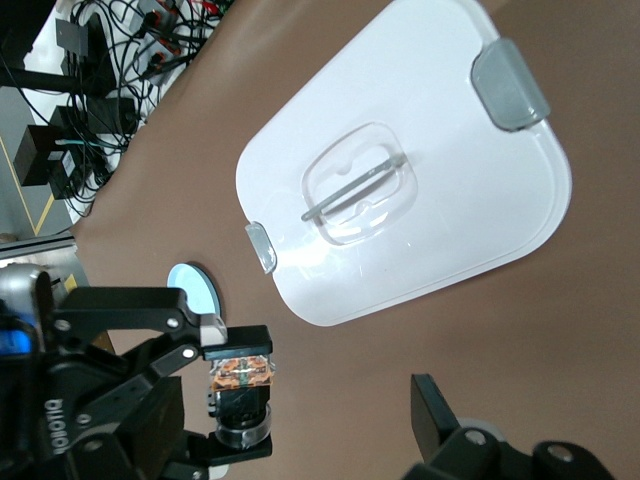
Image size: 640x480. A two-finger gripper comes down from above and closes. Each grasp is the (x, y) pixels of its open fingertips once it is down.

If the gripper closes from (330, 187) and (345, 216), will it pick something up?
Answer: Yes

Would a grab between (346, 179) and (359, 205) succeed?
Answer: Yes

